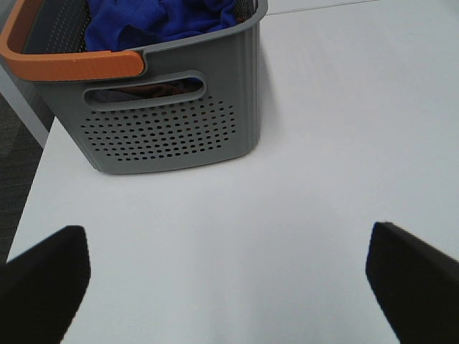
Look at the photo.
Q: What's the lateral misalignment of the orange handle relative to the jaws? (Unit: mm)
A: left 112 mm
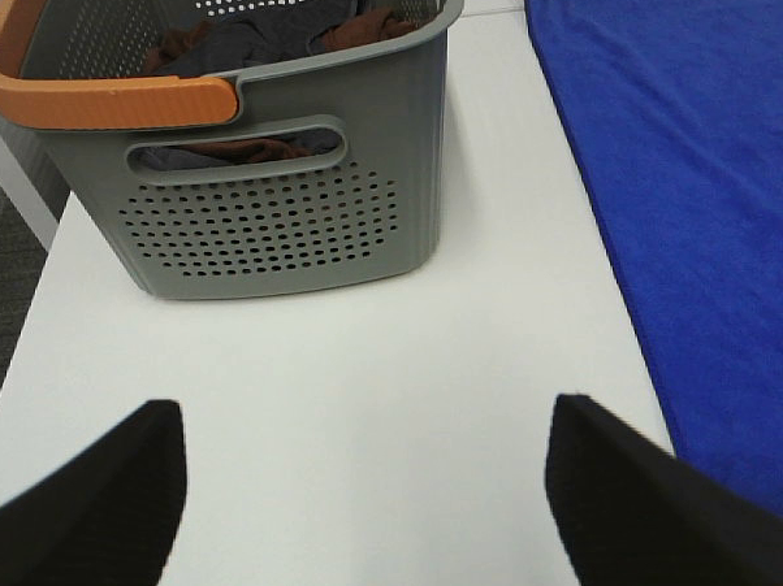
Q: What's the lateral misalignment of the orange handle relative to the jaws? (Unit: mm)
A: left 109 mm
